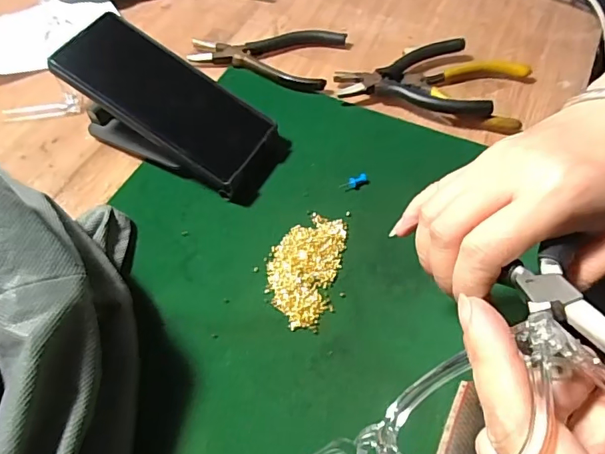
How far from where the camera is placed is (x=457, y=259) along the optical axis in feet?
0.66

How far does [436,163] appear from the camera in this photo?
381mm

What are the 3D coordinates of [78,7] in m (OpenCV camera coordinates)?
(-0.235, -0.230, 0.498)

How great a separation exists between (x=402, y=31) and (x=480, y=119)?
14.4cm

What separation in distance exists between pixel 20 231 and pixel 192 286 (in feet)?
0.40

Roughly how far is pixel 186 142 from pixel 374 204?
0.15m

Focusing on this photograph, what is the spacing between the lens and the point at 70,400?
0.21 m

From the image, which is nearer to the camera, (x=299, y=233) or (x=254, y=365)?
(x=254, y=365)

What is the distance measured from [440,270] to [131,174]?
0.27 meters

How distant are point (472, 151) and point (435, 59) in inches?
4.47

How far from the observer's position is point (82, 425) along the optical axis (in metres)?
0.22

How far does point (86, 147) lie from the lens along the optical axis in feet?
1.31

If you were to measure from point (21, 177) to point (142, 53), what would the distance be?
143 mm

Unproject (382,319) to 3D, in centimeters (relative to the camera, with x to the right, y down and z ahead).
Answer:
(5.2, 6.1, 31.1)

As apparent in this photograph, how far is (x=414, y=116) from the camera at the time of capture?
419mm

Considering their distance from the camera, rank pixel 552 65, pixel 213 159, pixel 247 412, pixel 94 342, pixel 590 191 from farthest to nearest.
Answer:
pixel 552 65
pixel 213 159
pixel 247 412
pixel 94 342
pixel 590 191

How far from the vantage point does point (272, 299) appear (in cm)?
31.6

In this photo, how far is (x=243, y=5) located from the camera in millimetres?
516

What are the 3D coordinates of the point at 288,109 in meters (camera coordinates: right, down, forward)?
(-0.013, -0.104, 0.426)

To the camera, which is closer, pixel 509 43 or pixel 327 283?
pixel 327 283

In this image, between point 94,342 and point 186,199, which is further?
point 186,199

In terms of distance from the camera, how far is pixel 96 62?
1.150 feet

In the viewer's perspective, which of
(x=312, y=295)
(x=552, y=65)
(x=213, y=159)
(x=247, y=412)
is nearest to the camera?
(x=247, y=412)
